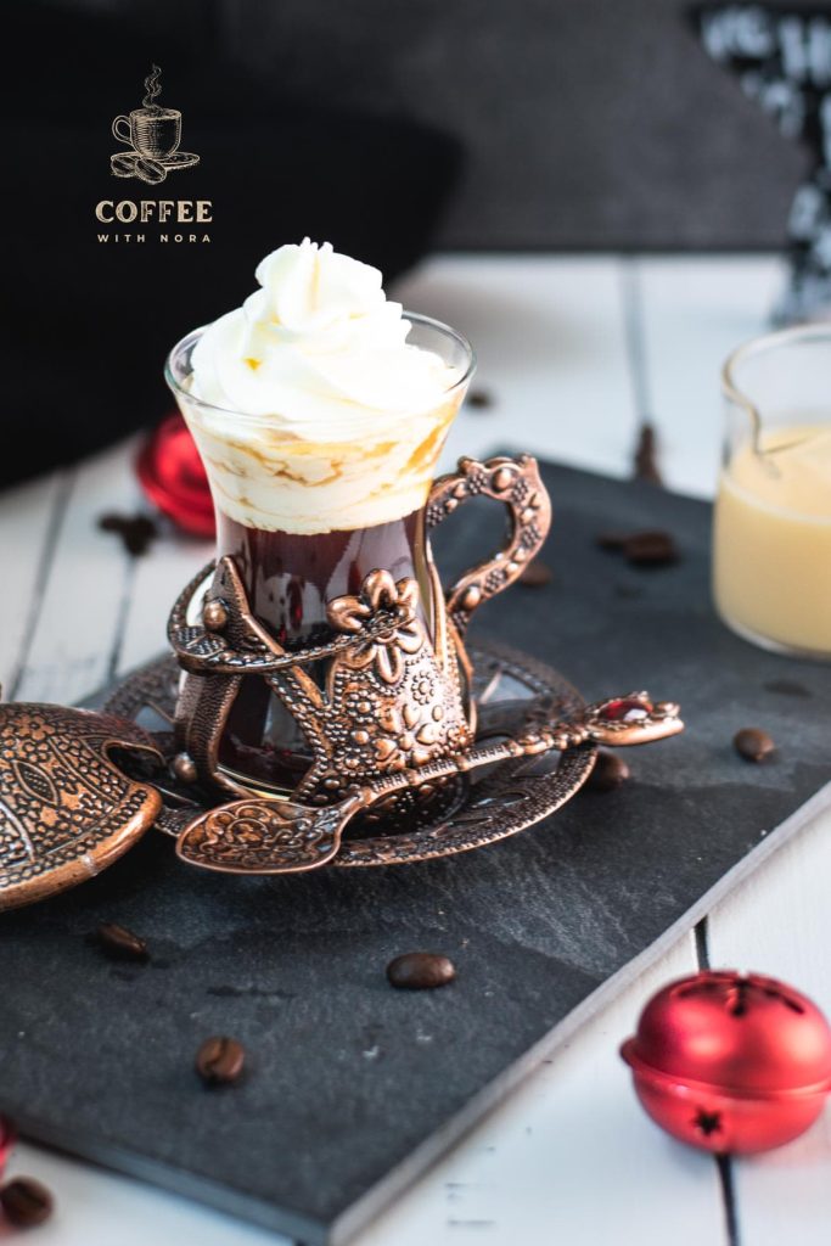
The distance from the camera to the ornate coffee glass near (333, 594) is 58.2 centimeters.
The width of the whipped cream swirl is 6.3 centimeters.
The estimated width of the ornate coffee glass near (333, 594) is 5.9 centimeters.
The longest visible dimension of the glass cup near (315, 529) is 11.4 centimeters.
